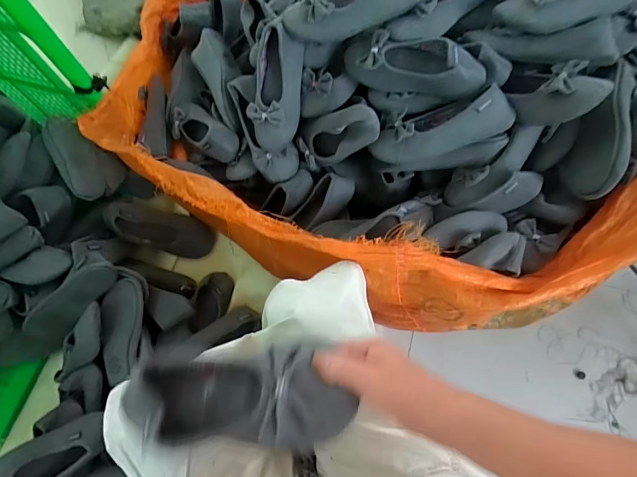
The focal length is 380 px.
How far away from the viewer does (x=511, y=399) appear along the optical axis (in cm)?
85.4

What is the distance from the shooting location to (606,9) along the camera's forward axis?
0.631m

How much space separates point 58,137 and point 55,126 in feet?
0.130

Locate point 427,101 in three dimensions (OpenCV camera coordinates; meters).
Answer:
(0.193, -0.244, 0.676)

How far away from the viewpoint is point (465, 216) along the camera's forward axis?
679mm

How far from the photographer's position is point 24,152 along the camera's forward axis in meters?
0.868

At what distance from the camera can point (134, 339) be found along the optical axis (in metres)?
0.734

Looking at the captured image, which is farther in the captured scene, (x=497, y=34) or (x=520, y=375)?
(x=520, y=375)

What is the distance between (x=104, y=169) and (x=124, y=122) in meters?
0.124

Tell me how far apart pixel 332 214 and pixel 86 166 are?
0.562 meters

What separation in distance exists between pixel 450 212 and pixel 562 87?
0.252m

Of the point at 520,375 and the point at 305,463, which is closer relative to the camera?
the point at 305,463

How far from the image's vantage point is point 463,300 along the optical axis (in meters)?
0.575

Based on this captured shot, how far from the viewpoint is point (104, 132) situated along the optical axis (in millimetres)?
862

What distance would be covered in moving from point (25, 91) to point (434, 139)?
91.7 centimetres

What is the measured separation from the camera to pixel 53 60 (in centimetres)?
71.2

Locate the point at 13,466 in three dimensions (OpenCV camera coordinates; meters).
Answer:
(-0.516, 0.386, 0.643)

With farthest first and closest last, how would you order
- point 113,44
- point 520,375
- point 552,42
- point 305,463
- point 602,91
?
point 113,44, point 520,375, point 552,42, point 602,91, point 305,463

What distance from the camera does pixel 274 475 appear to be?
0.446m

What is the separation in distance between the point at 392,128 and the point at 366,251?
254 mm

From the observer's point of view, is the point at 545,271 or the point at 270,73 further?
the point at 270,73

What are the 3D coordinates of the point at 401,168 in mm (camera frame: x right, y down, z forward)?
(154, -129, 698)

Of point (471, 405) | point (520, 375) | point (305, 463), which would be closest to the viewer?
point (471, 405)
